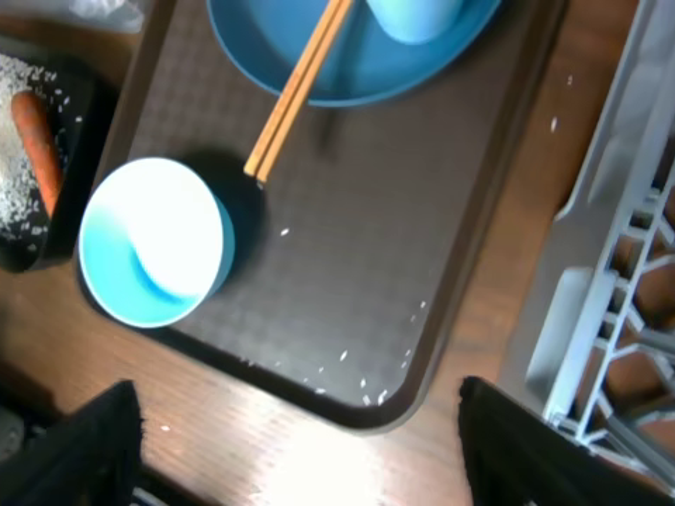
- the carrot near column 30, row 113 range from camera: 394 millimeters
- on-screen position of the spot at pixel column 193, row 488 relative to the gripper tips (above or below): below
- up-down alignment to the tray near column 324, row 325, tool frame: down 115 millimeters
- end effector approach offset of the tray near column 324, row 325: 206 millimeters
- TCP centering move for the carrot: left 228 millimeters, up 17 millimeters
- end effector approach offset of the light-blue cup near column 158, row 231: 275 millimeters
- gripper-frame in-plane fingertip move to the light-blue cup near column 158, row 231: left 110 millimeters, down 69 millimeters
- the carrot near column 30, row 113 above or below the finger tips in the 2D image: above
